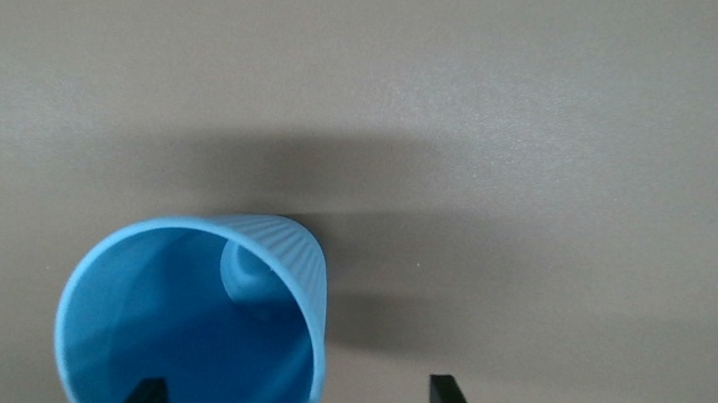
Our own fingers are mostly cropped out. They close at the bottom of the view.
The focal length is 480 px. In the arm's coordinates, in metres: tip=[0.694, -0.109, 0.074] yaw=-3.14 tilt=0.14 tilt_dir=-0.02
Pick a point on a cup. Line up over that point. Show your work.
Cup: pixel (210, 305)
Spot straight below the gripper: (298, 387)
Gap right in the picture ~ -0.057 m
Gap up in the picture ~ 0.007 m
Picture right, in the arm's axes = (cos(yaw), sin(yaw)) = (cos(-3.14), sin(-3.14)) = (-1.000, -0.002)
Picture up, in the arm's axes = (-sin(yaw), cos(yaw)) = (0.002, -1.000)
Move = gap right * picture right + gap up * picture up = -0.057 * (-1.000, -0.002) + 0.007 * (0.002, -1.000) = (0.057, -0.007) m
Goal = tip + move = (0.694, -0.109) + (0.057, -0.007) = (0.751, -0.116) m
Length of the move = sqrt(0.057**2 + (-0.007)**2) = 0.057 m
Lined up to begin with (within 0.02 m)? 0.057 >= 0.02, so no
